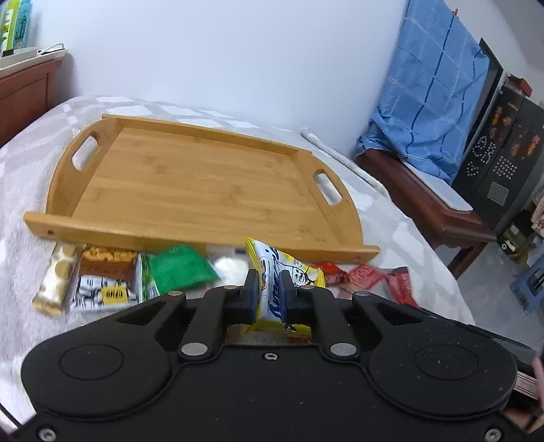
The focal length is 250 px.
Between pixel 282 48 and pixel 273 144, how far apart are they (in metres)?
0.360

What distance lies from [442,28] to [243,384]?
981 millimetres

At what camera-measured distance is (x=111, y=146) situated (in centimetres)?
29.7

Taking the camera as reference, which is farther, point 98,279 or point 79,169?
point 79,169

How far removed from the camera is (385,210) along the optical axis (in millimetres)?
462

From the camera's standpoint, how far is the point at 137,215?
0.743 feet

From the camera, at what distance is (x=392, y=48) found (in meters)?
0.608

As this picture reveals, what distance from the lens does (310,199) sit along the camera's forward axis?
0.363 meters

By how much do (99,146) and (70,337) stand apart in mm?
311

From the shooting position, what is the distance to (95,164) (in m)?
0.253

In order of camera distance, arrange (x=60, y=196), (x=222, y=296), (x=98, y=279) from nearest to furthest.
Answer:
1. (x=222, y=296)
2. (x=98, y=279)
3. (x=60, y=196)

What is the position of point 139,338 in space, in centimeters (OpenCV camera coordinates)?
(-3.7, 3.5, 5.9)

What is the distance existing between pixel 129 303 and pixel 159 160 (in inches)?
8.08

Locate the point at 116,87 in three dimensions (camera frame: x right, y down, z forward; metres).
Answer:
(-0.426, -0.352, 0.547)

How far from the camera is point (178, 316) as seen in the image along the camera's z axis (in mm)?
84

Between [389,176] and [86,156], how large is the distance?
2.249ft

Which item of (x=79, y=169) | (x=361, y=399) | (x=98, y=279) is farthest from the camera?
(x=79, y=169)

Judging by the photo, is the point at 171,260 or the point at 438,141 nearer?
the point at 171,260

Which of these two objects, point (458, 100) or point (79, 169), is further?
point (458, 100)

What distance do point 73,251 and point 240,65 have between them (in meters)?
0.617

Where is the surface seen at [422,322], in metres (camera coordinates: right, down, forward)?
(0.049, 0.035, 0.066)

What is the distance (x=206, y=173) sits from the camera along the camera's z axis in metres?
0.321

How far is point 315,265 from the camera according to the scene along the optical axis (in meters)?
0.260
